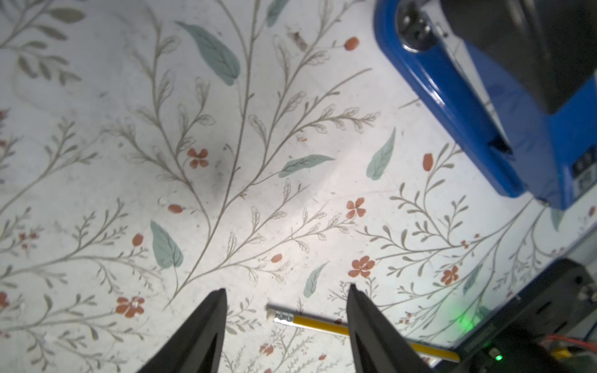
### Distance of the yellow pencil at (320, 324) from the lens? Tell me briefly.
Somewhere near 0.164m.

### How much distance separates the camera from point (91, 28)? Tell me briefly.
Estimated at 0.096m.

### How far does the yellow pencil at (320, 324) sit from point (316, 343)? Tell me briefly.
Best guess: 0.021m.

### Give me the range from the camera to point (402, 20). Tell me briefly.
Estimated at 0.104m.

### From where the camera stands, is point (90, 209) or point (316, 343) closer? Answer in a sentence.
Point (90, 209) is nearer the lens.

